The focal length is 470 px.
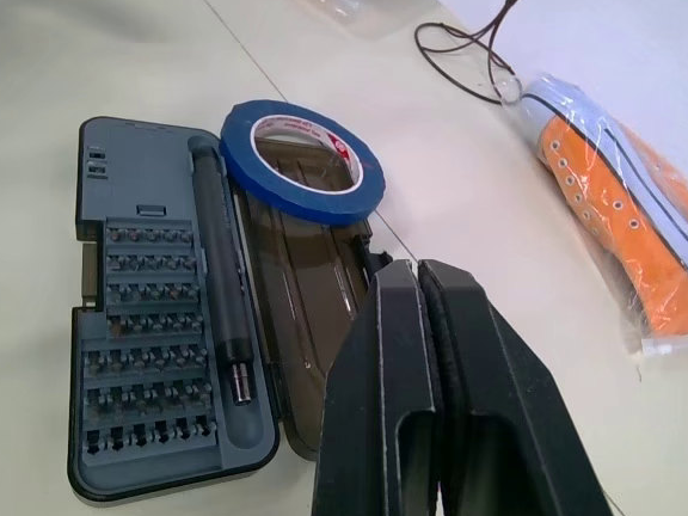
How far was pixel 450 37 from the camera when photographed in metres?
0.65

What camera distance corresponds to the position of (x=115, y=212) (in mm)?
241

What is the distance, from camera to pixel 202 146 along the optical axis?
11.07 inches

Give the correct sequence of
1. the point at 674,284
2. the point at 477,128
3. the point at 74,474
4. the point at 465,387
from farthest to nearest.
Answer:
the point at 477,128 → the point at 674,284 → the point at 74,474 → the point at 465,387

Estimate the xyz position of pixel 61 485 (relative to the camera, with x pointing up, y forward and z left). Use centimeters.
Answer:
(-8.7, 18.0, 10.7)

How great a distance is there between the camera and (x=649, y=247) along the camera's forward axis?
1.320 ft

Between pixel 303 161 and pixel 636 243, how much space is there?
0.30 m

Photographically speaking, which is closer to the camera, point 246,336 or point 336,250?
point 246,336

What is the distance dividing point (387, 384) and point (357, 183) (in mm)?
260

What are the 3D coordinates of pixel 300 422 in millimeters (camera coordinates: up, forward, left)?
(-77, 222, 20)

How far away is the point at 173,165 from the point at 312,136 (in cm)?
10.5

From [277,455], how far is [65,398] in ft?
0.31

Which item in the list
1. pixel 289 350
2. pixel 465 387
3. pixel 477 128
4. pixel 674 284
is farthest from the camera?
pixel 477 128

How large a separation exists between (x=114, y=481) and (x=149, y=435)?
2.0cm

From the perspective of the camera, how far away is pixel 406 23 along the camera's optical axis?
62.5 centimetres

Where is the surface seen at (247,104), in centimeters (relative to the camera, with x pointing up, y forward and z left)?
(10.2, 31.2, 6.3)

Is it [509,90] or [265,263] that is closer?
[265,263]

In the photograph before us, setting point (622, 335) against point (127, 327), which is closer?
point (127, 327)

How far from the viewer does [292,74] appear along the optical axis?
437 mm

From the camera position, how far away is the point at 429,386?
61mm

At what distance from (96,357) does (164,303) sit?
1.43 inches

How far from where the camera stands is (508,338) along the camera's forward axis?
0.226 ft

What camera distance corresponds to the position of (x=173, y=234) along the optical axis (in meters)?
0.24
